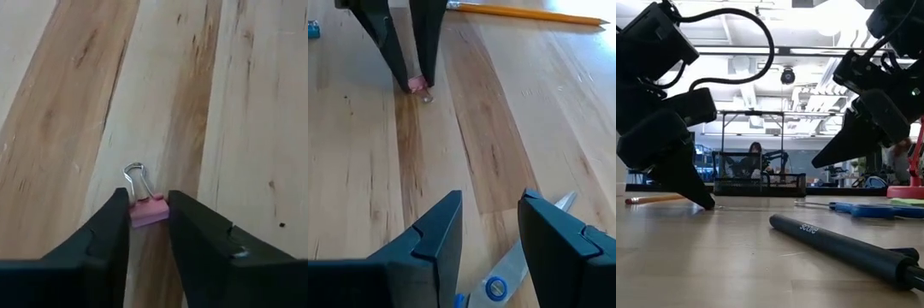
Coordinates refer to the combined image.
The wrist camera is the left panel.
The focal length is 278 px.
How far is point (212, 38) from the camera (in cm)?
14.0
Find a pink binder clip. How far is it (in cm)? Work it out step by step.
Position in the image: (148, 210)
Opposite edges: (139, 163), (151, 222)
Apparent size = √((151 − 139)² + (222 − 163)²) = 60 px
Actual size ≈ 2.5 cm
Depth = focal length × actual size / apparent size = 278 × 2.5 / 60 = 11.6 cm
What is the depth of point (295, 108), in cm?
12.9
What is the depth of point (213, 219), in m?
0.079
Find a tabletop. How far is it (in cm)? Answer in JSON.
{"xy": [24, 128], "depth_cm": 12.0}
